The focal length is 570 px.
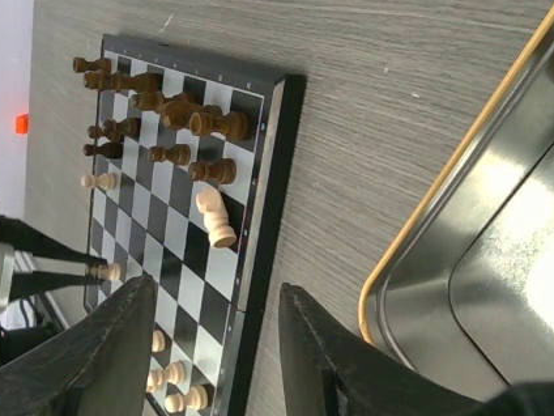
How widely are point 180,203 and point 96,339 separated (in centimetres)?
30.7

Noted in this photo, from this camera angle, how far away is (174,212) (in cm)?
40.8

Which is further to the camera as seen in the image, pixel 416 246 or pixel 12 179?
pixel 12 179

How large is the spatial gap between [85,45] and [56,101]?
0.12 metres

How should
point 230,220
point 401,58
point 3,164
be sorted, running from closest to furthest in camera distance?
1. point 401,58
2. point 230,220
3. point 3,164

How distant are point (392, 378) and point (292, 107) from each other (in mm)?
246

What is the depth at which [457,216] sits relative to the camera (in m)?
0.21

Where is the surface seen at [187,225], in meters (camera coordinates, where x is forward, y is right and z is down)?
(0.394, -0.064, 0.013)

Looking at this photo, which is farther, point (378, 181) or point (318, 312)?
point (378, 181)

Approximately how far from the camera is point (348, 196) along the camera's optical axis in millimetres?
292

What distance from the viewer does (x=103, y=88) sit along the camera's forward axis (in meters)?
0.41

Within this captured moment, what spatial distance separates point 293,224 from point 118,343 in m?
0.23

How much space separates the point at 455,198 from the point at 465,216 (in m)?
0.02

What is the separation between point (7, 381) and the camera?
0.250ft

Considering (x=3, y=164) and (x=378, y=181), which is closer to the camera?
(x=378, y=181)

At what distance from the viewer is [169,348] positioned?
42.4 centimetres

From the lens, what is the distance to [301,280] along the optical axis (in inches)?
12.72

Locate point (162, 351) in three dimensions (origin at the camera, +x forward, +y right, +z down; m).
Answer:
(0.432, -0.090, 0.112)

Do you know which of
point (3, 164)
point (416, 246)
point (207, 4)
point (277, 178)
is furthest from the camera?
point (3, 164)

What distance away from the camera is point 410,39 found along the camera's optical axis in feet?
0.85

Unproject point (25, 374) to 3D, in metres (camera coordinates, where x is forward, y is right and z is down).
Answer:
(0.080, -0.038, 0.025)

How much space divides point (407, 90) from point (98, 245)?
374 mm

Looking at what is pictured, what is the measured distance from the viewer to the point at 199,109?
34.4 centimetres
